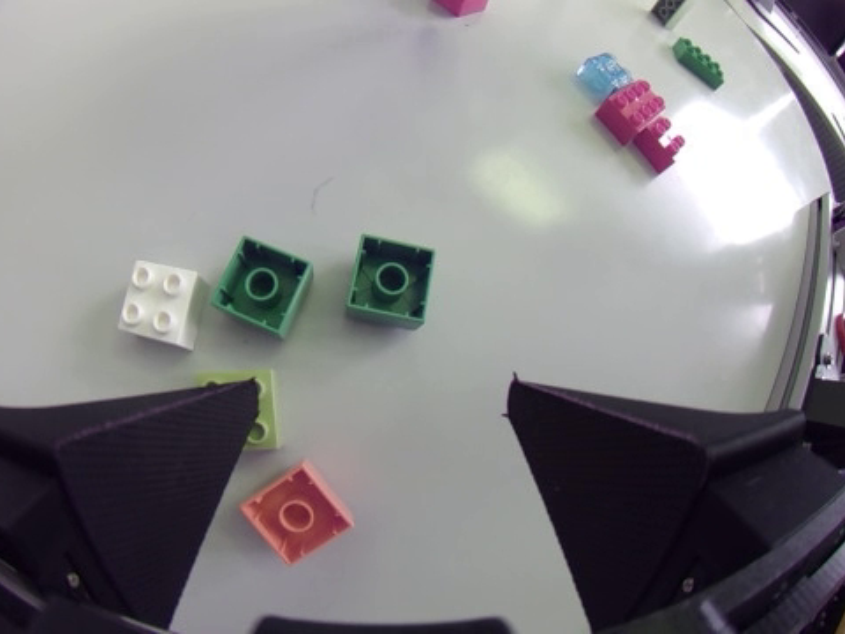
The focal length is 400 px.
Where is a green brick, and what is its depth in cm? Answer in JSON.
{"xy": [388, 296], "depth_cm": 15.9}
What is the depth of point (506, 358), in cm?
17.8
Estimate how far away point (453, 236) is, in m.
0.192
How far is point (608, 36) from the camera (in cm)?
27.2
